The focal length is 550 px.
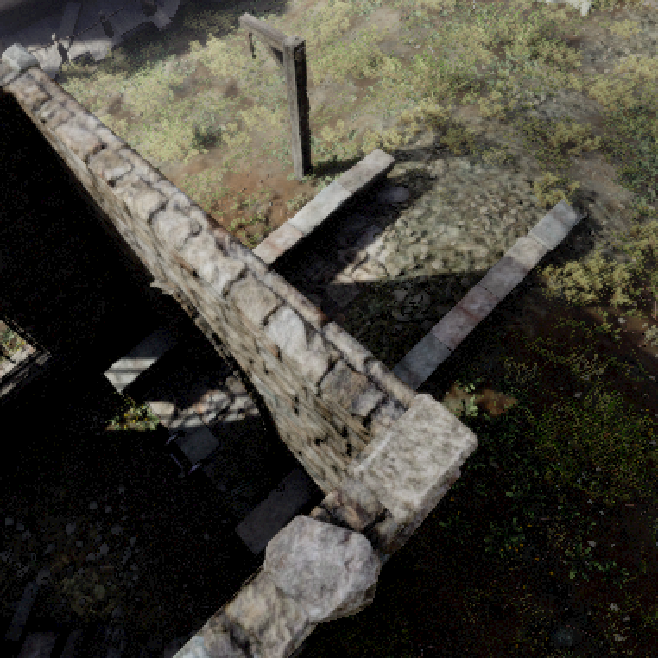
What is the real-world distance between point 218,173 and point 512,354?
24.7ft

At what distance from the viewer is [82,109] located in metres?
5.01

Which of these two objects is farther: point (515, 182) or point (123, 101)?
point (123, 101)

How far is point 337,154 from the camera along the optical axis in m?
12.1

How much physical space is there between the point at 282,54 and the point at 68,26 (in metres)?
9.99

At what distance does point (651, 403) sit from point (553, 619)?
3.24 metres

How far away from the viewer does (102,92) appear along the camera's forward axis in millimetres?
14063

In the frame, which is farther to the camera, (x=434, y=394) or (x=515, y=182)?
(x=515, y=182)

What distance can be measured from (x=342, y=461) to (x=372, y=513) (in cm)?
177

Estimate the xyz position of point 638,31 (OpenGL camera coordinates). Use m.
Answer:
(7.58, 7.46, -14.22)

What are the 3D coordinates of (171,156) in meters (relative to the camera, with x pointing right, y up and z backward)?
(-3.81, 4.18, -12.60)

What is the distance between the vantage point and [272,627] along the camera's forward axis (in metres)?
3.24

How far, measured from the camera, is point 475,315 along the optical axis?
9.12 meters

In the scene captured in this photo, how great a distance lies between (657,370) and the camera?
8.84 m

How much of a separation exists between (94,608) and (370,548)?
6.43 meters

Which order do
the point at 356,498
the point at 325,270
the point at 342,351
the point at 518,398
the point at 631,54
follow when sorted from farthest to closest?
the point at 631,54 > the point at 325,270 > the point at 518,398 > the point at 342,351 > the point at 356,498

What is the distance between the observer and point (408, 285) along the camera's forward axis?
32.5 feet

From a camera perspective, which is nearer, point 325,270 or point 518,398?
point 518,398

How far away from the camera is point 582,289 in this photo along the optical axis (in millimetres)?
9505

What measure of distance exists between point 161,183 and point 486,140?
8.77m

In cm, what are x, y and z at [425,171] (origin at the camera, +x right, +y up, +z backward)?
(189, 322, -1128)

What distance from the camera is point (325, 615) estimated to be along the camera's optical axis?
3225mm

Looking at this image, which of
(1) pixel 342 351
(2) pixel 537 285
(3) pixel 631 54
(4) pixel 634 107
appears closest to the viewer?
(1) pixel 342 351
